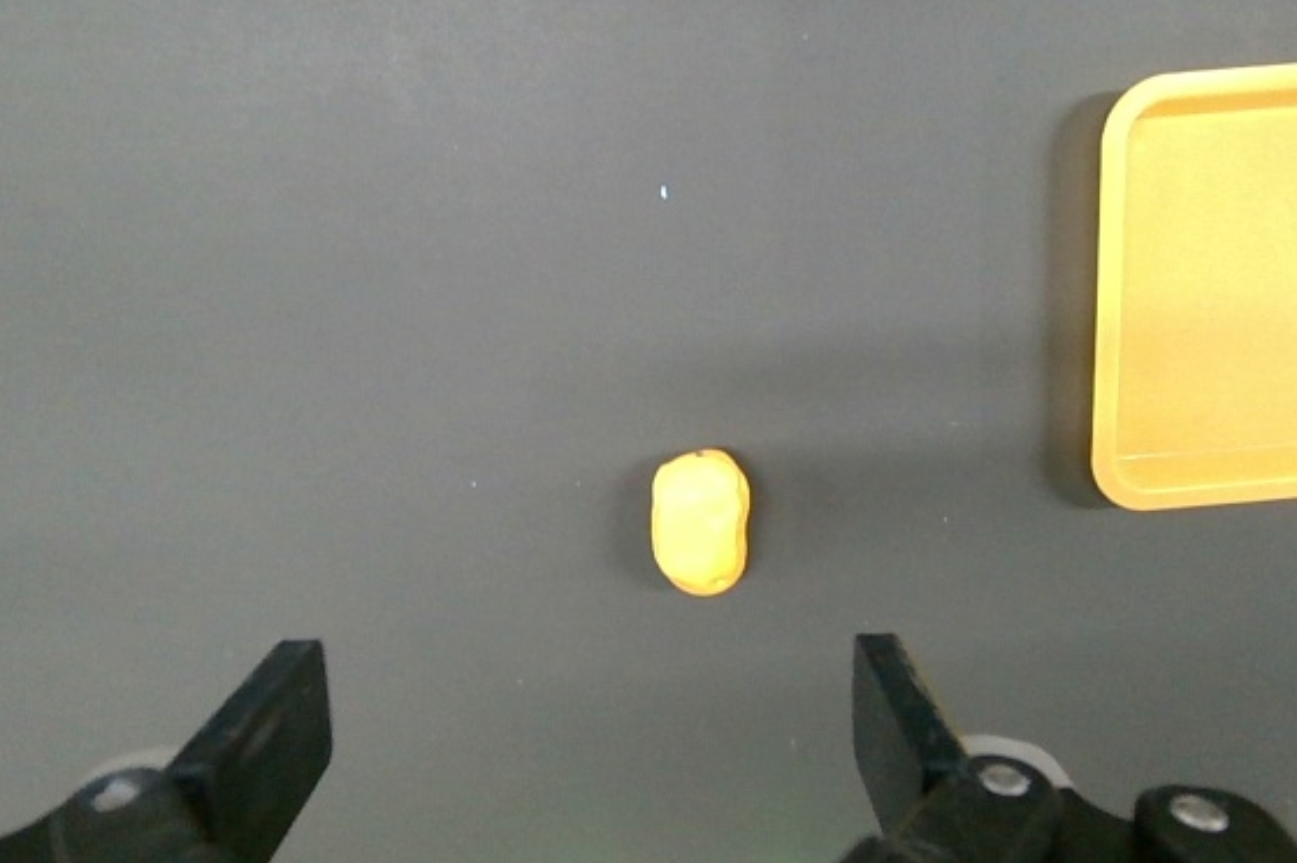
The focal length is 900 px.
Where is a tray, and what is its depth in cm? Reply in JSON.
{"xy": [1242, 172], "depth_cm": 54.2}
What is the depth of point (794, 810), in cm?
64.1
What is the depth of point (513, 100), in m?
0.529
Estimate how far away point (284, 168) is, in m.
0.535
